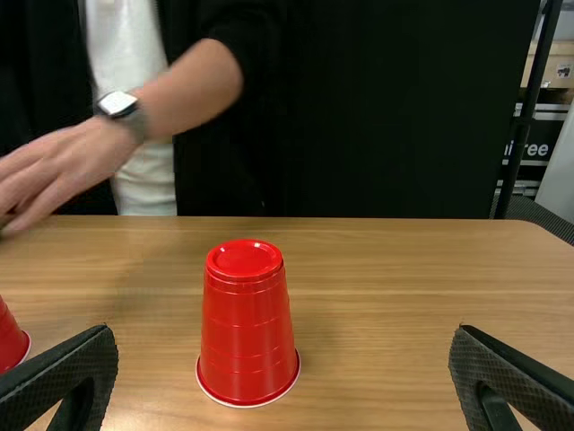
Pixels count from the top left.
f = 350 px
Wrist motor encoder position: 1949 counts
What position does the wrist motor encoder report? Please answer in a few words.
1949 counts
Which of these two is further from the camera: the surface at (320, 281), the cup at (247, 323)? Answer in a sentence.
Between the surface at (320, 281) and the cup at (247, 323), the one lying at greater depth is the surface at (320, 281).
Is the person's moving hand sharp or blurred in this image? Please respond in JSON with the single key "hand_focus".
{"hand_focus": "blurred"}
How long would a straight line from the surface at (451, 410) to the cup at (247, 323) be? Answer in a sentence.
distance from the surface at (451, 410) to the cup at (247, 323) is roughly 184 mm
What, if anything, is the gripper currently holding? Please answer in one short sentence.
The gripper is not holding anything.
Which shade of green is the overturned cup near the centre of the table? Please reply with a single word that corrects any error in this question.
Red
